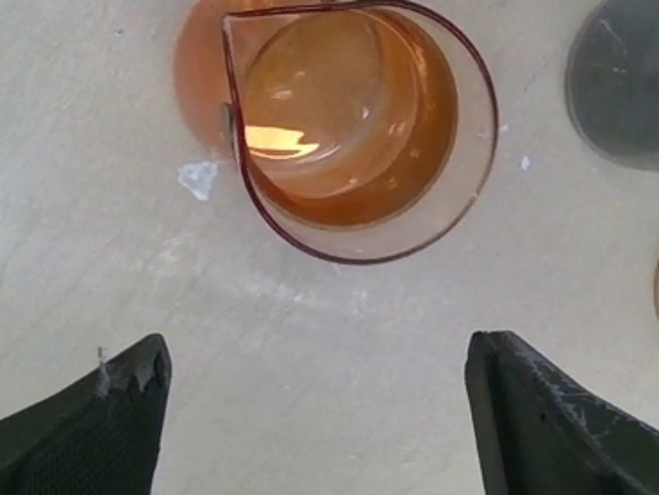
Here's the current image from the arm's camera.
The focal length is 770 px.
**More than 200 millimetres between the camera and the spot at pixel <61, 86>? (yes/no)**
Yes.

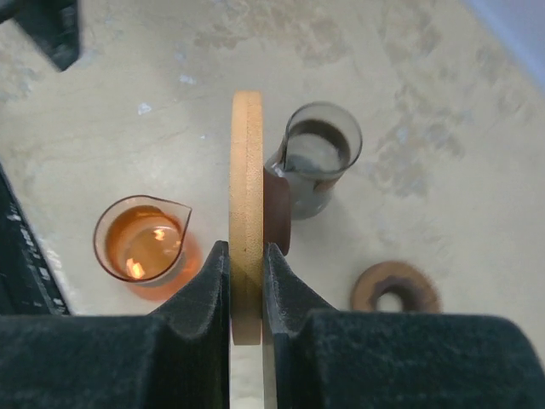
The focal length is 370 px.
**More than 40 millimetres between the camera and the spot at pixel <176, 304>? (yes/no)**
Yes.

